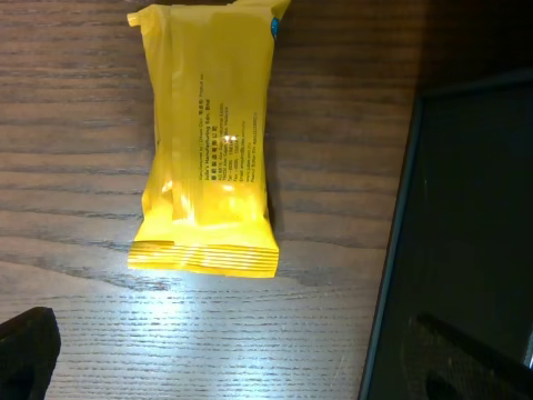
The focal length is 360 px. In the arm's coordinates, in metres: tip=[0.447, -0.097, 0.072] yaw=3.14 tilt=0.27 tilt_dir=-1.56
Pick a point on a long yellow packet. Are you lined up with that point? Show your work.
Long yellow packet: pixel (204, 233)
Spot straight below the gripper: (226, 253)
Error right in the picture ≈ -0.009 m
Error up in the picture ≈ 0.010 m
Picture right, in the arm's axes = (cos(yaw), sin(yaw)) = (cos(3.14), sin(3.14)) = (-1.000, 0.002)
Picture up, in the arm's axes = (-sin(yaw), cos(yaw)) = (-0.002, -1.000)
Move = error right * picture right + error up * picture up = -0.009 * (-1.000, 0.002) + 0.010 * (-0.002, -1.000) = (0.009, -0.010) m
Target = tip + move = (0.447, -0.097) + (0.009, -0.010) = (0.456, -0.107) m
Length of the move = sqrt(0.009^2 + (-0.010)^2) = 0.013 m
Lined up (within 0.02 m)? 0.013 < 0.02, so yes
